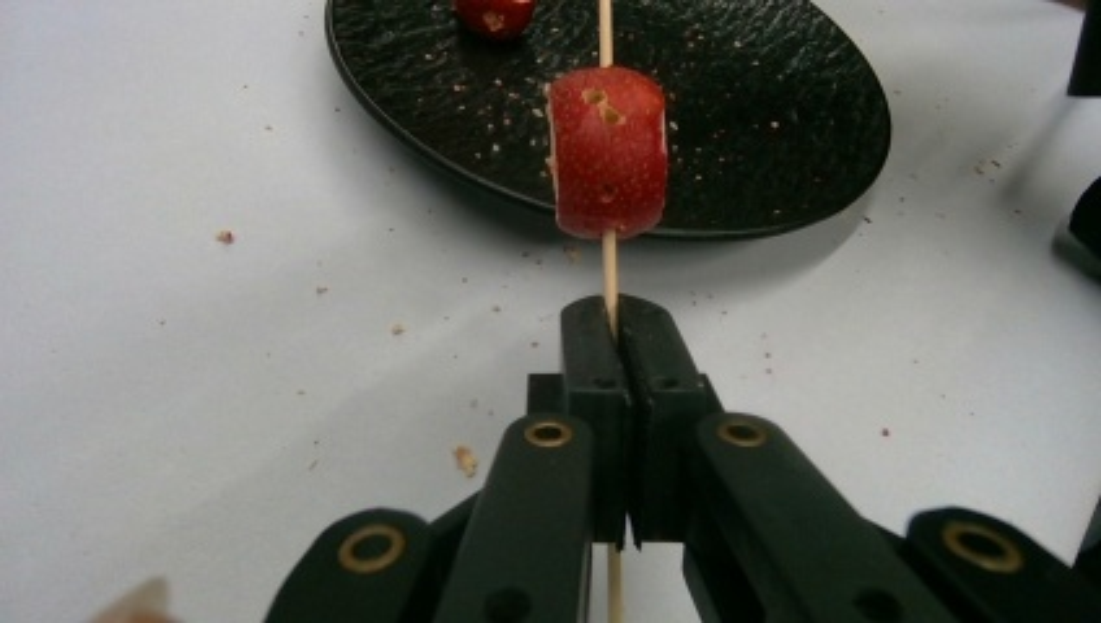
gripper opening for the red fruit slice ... 1.9cm
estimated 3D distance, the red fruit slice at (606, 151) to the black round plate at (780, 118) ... 15.3cm
